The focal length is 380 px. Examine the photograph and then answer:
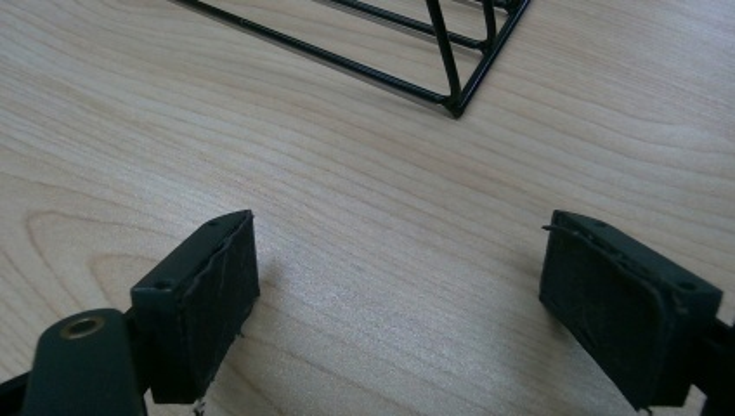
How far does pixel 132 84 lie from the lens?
141 mm

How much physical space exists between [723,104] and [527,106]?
7.0cm

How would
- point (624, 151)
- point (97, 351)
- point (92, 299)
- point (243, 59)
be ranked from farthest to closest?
point (243, 59) > point (624, 151) > point (92, 299) > point (97, 351)

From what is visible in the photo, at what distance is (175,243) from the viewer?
0.360 ft

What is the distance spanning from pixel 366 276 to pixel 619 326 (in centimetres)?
5.9

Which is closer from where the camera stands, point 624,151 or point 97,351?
point 97,351

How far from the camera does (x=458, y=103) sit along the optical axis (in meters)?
0.131

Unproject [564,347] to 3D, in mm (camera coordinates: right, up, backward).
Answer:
(50, -36, -95)

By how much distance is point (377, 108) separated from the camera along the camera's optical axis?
13.4cm

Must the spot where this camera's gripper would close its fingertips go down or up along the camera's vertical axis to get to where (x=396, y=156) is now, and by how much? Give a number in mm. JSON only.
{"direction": "up", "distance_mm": 23}

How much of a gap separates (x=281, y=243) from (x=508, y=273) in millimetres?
65

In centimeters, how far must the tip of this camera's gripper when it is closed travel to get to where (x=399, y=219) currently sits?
0.3

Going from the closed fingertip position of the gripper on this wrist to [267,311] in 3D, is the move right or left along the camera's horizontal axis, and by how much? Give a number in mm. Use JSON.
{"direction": "left", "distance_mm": 35}

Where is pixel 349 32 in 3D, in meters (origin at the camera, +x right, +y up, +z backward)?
(-0.007, 0.072, -0.154)

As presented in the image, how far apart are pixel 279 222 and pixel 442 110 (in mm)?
69

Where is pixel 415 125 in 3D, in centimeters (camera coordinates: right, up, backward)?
(1.7, 2.8, -13.0)

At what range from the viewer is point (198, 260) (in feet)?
0.218

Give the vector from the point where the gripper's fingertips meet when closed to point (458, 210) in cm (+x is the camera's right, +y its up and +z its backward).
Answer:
(1.9, 0.6, -0.2)

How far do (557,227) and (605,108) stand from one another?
0.079 meters

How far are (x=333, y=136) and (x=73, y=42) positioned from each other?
4.71 inches

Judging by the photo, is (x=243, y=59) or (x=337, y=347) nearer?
(x=337, y=347)

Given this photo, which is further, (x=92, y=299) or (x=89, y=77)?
(x=89, y=77)

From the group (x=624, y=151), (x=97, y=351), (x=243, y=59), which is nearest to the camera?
(x=97, y=351)

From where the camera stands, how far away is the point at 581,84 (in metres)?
0.139

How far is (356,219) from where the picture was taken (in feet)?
0.371

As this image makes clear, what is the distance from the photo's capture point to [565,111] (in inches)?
5.22

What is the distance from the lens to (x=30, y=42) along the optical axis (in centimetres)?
15.3
